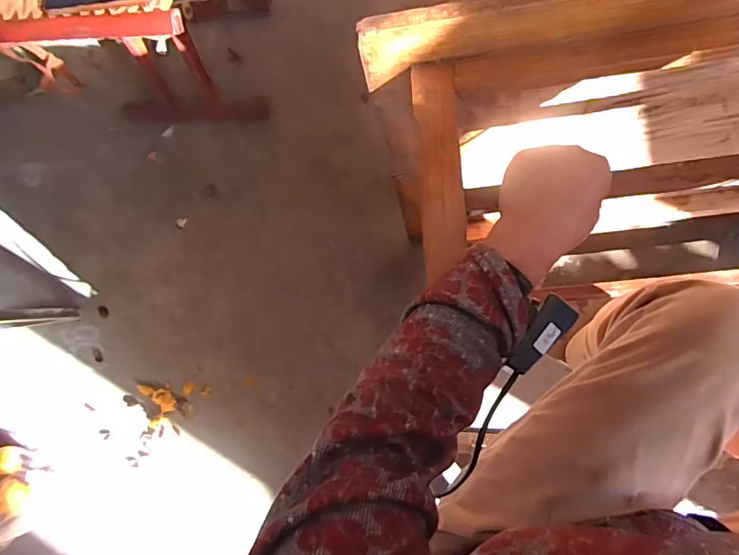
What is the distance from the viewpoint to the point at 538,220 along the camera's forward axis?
378 millimetres

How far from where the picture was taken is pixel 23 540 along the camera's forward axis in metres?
1.013

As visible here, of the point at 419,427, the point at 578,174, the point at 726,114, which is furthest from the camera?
the point at 726,114

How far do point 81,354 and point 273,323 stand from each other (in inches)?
18.17

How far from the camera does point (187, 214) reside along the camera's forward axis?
0.983 m

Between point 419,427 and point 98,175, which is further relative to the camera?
point 98,175

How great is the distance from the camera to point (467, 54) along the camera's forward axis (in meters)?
0.460

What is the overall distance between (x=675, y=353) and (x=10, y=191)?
126.5 centimetres

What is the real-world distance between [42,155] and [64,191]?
3.46 inches

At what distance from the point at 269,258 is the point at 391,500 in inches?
29.12

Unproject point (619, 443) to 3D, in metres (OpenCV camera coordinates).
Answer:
(0.222, 0.148, 0.402)

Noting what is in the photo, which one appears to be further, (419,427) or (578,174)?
(578,174)

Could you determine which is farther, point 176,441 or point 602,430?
point 176,441

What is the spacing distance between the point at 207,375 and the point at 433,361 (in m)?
0.754

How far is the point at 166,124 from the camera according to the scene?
38.67 inches

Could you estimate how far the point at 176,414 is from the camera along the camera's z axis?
98.6 cm

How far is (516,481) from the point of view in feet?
1.422

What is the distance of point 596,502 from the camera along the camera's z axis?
41.4 cm

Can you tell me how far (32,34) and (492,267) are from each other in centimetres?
75.1

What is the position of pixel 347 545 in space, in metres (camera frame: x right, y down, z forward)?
(-0.012, 0.141, 0.237)

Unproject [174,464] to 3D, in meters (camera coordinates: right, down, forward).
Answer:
(-0.439, 0.424, 1.038)

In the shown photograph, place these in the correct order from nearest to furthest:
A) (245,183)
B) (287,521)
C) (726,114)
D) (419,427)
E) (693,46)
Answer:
(287,521) < (419,427) < (693,46) < (726,114) < (245,183)

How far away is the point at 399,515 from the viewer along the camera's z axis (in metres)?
0.260
